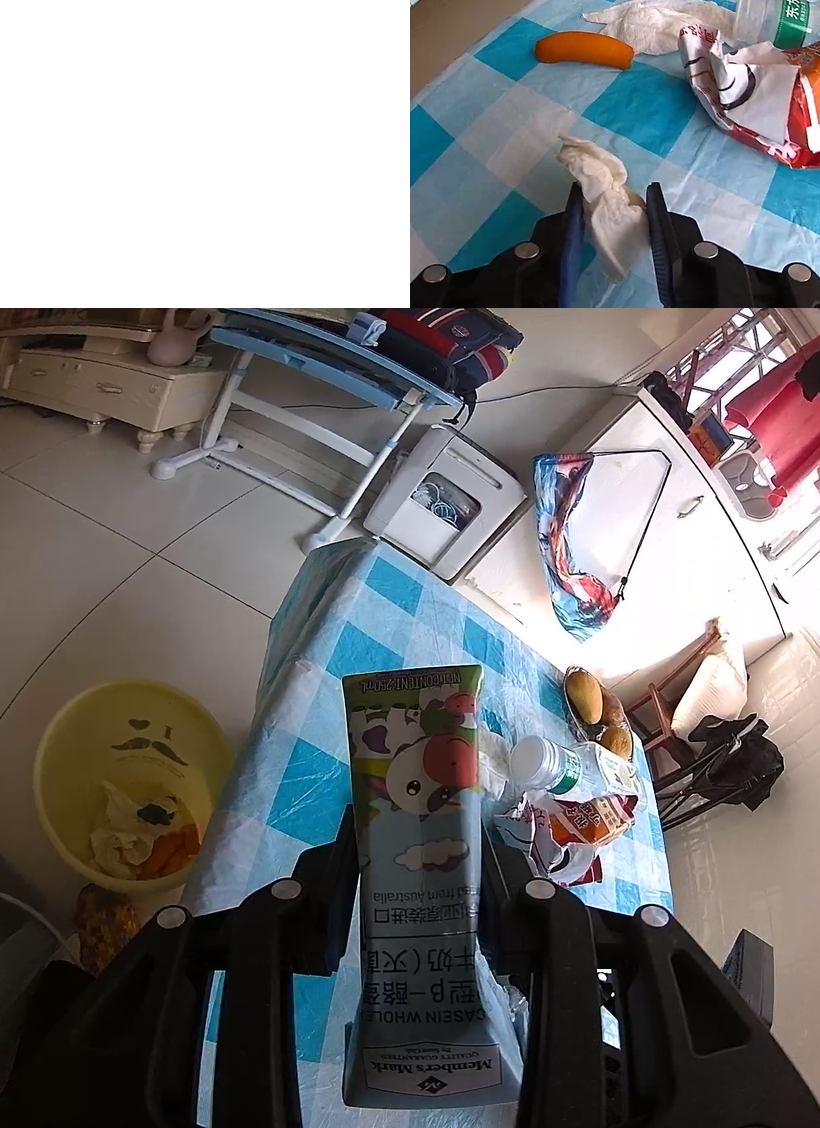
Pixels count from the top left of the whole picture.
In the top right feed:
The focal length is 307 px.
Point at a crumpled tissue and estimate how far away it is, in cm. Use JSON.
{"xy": [612, 208], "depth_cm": 10.7}
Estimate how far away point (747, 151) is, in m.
0.148
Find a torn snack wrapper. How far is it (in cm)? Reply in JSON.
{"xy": [806, 98], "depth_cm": 11.7}
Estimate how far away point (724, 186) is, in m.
0.137
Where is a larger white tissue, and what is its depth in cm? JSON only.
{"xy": [656, 23], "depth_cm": 20.0}
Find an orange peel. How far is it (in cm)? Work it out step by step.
Pixel: (585, 49)
Opposite edges: (583, 63), (586, 31)
Span in the image = √((586 − 583)² + (63 − 31)²) = 32 px
Actual span ≈ 2.0 cm
Depth = focal length × actual span / span in the image = 307 × 2.0 / 32 = 19.2 cm
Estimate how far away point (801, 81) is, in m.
0.117
